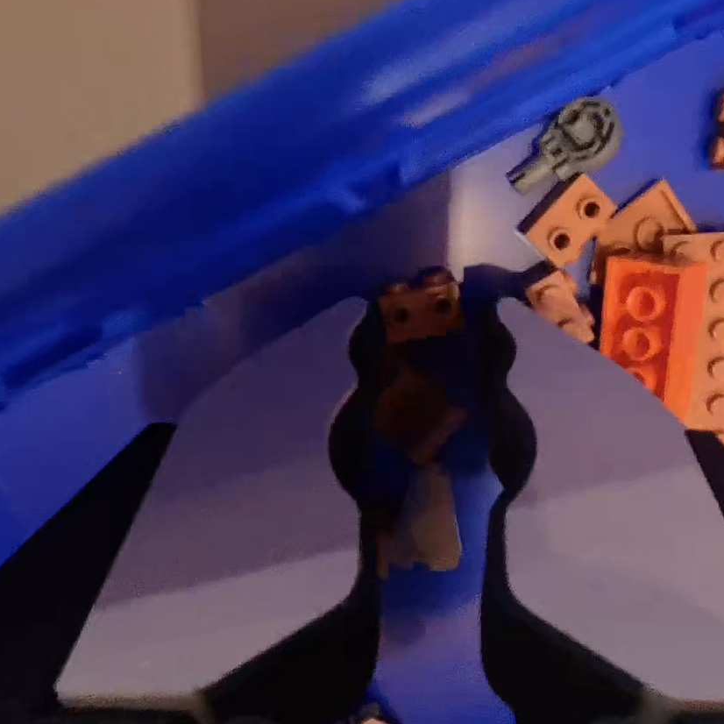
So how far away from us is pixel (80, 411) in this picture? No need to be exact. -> 6 inches.
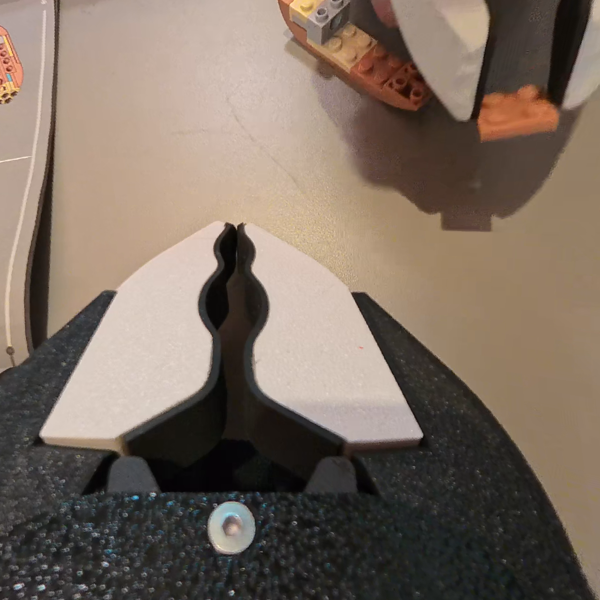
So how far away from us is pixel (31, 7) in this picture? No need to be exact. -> 6 inches.
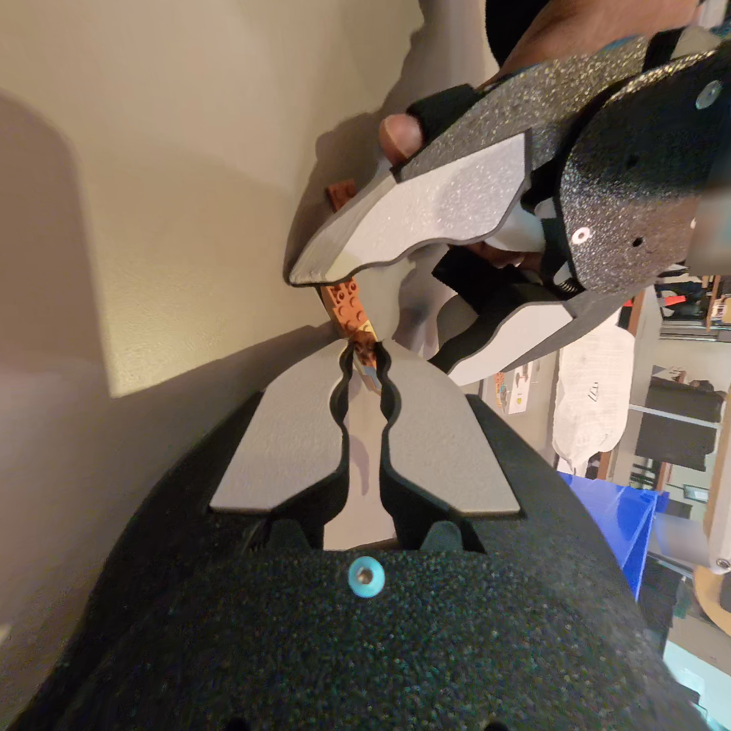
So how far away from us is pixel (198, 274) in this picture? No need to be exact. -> 4 inches.
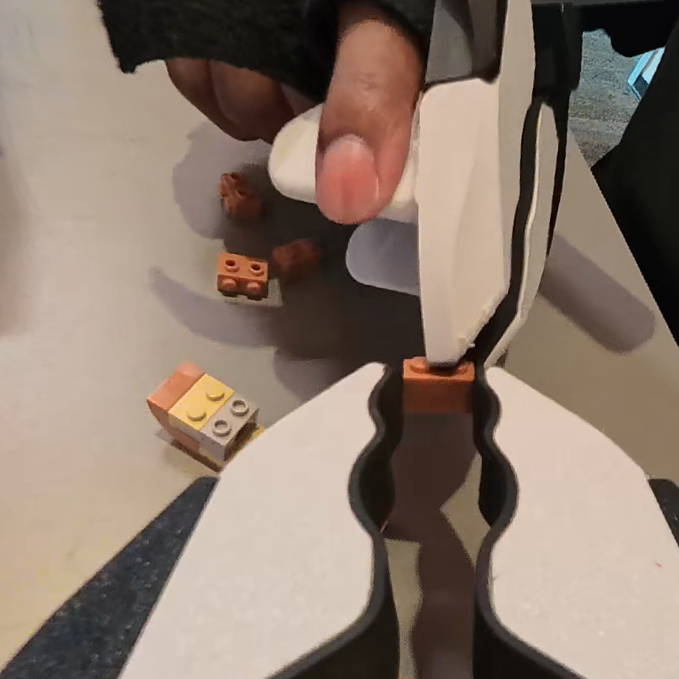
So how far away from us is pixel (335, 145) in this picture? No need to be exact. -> 5 inches.
